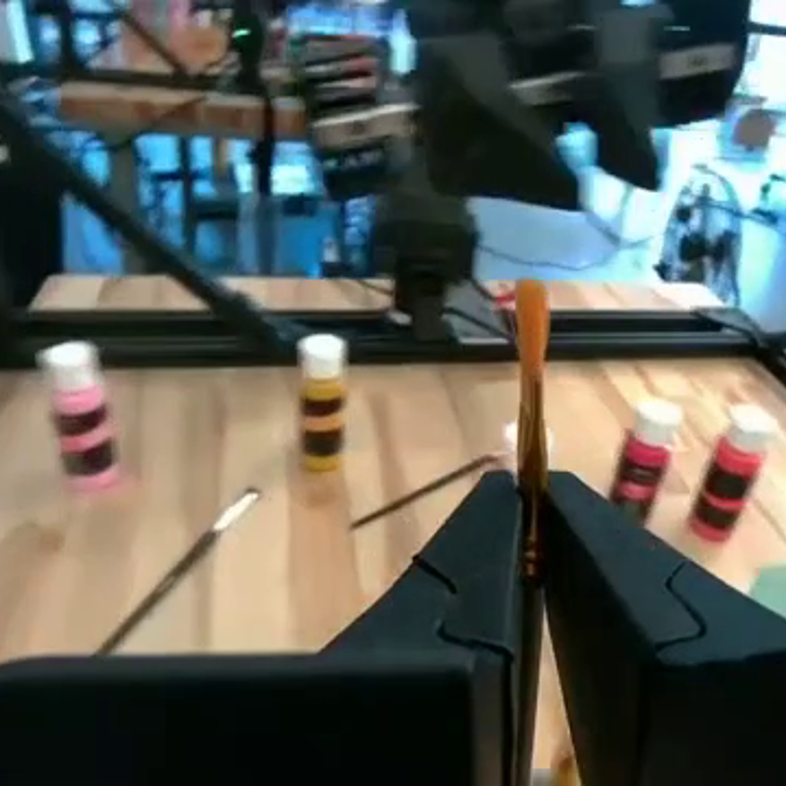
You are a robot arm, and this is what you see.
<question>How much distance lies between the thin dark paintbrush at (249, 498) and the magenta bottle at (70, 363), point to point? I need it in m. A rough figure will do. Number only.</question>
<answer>0.14</answer>
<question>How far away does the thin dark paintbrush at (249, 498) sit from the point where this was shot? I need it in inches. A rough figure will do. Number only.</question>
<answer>19</answer>
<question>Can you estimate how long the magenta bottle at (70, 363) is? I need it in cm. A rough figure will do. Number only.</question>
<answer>10</answer>
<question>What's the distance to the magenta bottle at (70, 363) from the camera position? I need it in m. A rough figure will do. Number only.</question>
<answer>0.43</answer>
